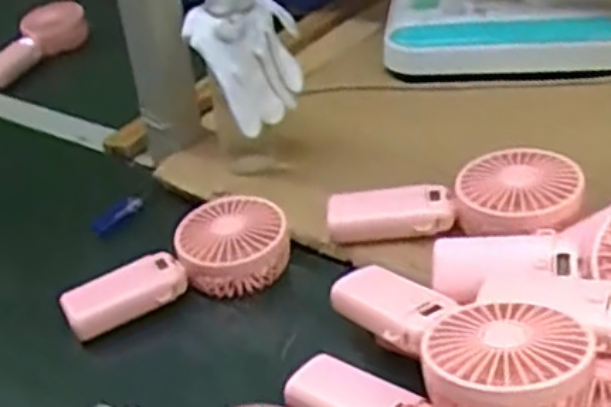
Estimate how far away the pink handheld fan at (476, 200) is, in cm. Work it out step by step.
Edge pixels: (327, 202), (584, 187)
Real size ~ 19.6 cm
Apparent size = sqrt((584 - 327)**2 + (202 - 187)**2) = 257 px
Focal length ~ 800 px
Distance = focal length * real size / apparent size = 800 * 19.6 / 257 = 61.0 cm
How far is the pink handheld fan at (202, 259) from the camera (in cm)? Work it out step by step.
Edge pixels: (59, 300), (290, 233)
Real size ~ 18.2 cm
Apparent size = sqrt((290 - 59)**2 + (300 - 233)**2) = 241 px
Distance = focal length * real size / apparent size = 800 * 18.2 / 241 = 60.4 cm
